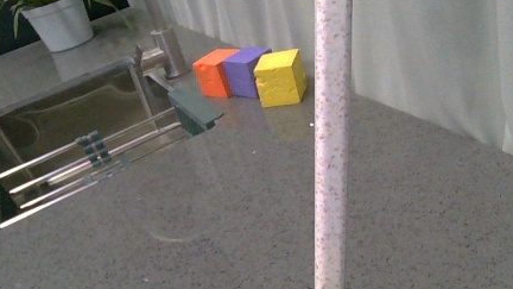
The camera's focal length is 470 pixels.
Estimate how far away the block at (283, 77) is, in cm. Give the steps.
Physical size ≈ 7.7 cm
Edge pixels: (255, 82), (306, 74)
Size in pixels = √((306 - 255)² + (82 - 74)²) = 52 px
Depth = focal length × physical size / size in pixels = 470 × 7.7 / 52 = 69.6 cm
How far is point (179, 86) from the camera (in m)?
0.88
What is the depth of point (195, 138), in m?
0.70
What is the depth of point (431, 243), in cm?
40.6
